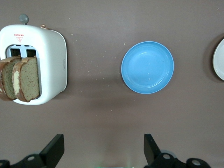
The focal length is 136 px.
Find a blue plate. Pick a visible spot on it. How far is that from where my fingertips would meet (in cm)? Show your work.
Where the fingertips would meet: at (104, 137), depth: about 16.4 cm
Blue plate: at (147, 67), depth: about 52.3 cm
Ahead = object depth - fingertip depth = 52.3 - 16.4 = 35.9 cm
Right of the fingertips: about 14.2 cm
Down from the fingertips: about -13.1 cm
Distance = sqrt(ahead^2 + right^2 + down^2) = sqrt(35.9^2 + 14.2^2 + (-13.1)^2) = 40.8 cm
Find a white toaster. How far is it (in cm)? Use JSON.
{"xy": [50, 59], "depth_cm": 37.7}
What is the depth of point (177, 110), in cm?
57.6
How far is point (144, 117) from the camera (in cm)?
58.4
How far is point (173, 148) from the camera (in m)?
0.626
